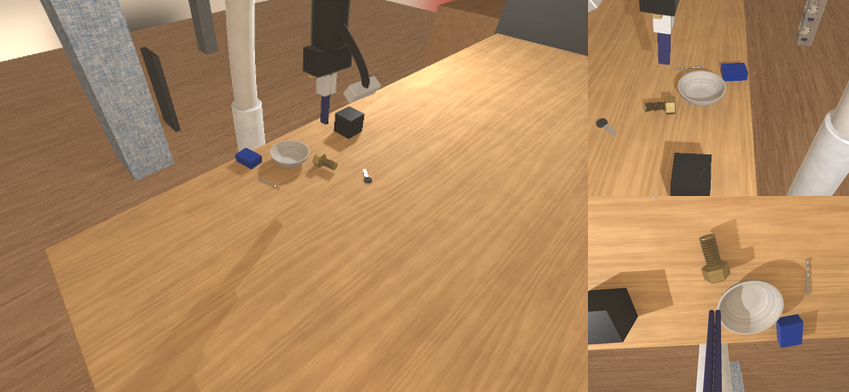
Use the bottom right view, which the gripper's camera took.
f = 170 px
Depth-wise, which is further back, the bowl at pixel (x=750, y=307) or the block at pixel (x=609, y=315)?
the bowl
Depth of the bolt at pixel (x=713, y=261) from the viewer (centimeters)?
about 20.0 cm
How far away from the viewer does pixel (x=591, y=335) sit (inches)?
about 8.5 in
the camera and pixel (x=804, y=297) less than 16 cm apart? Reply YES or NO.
NO
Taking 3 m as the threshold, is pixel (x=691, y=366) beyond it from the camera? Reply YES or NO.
NO
